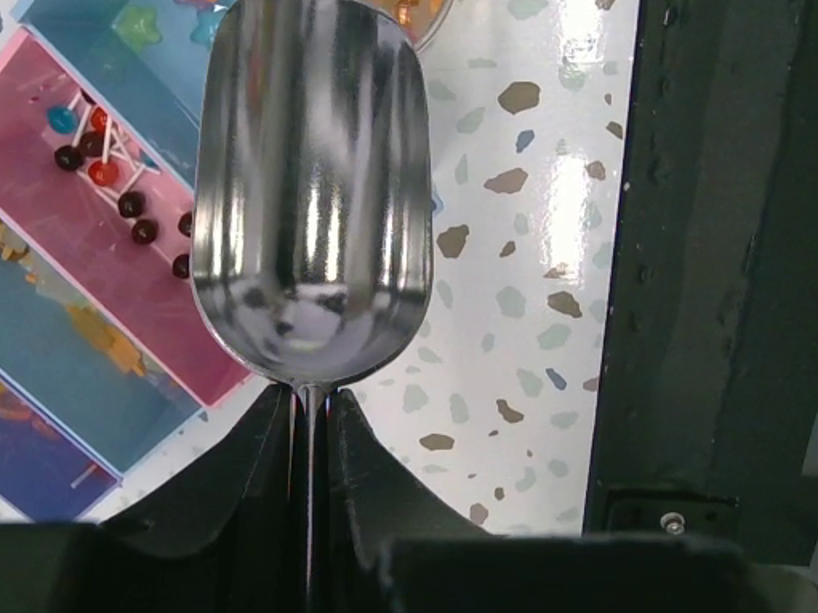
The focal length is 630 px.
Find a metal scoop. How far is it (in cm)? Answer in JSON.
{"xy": [311, 175], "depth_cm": 12.6}
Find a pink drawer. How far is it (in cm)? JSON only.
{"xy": [7, 135], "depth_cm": 29.6}
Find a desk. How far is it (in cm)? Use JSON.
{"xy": [527, 304], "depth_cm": 33.4}
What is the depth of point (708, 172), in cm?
29.0
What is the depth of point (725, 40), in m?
0.267
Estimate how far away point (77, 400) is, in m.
0.334
